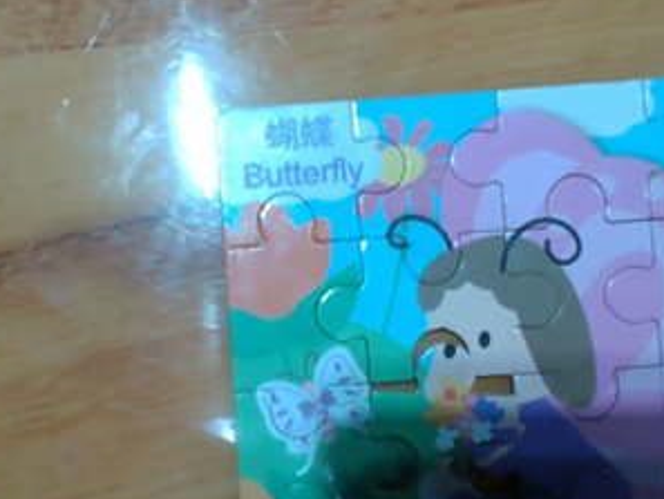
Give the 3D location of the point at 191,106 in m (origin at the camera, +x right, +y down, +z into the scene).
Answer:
(-0.030, -0.031, 0.215)

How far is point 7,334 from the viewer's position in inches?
8.37

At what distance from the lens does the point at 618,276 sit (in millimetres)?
213

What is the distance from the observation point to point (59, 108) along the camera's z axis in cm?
21.4

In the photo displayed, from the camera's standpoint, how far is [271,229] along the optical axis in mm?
211

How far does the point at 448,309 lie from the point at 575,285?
0.027m

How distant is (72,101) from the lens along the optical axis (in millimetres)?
214

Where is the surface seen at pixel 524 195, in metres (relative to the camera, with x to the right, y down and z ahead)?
(0.040, -0.011, 0.213)

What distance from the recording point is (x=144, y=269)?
21.4cm

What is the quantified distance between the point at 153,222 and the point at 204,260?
0.045 ft

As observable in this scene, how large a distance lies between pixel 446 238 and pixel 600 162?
0.116 feet

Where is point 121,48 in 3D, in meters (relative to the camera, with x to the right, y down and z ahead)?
(-0.045, -0.043, 0.215)

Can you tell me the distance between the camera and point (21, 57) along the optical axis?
0.214 m

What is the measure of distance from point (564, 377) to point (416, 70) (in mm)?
71

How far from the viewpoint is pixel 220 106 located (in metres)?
0.215

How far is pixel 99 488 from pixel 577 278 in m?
0.110

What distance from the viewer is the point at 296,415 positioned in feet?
0.693

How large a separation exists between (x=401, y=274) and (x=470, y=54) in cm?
4.9
